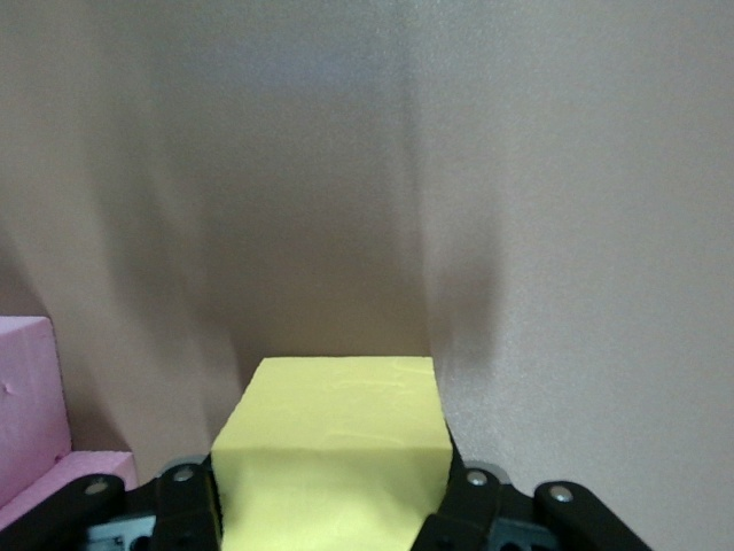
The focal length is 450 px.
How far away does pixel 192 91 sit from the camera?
5.98 inches

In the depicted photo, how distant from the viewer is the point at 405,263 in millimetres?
159

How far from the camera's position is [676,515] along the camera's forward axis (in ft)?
0.57

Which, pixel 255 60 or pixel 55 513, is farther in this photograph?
pixel 255 60

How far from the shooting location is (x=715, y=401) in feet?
0.53

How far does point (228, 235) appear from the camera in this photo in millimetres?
161

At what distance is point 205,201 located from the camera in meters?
0.16

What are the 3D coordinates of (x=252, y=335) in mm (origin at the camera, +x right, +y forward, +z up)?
(-45, 169, -21)

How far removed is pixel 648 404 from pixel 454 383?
0.237 feet

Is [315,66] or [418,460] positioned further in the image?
[315,66]

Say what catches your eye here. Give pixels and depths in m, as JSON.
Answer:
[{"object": "matte yellow cube", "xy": [333, 459], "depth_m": 0.109}]

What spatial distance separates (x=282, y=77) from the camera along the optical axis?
0.15 metres

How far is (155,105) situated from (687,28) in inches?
6.91

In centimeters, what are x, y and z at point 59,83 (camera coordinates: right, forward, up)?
(-10.9, 15.4, 6.9)

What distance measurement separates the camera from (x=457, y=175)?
0.498ft

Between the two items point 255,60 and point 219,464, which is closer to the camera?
point 219,464

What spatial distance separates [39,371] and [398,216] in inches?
5.84
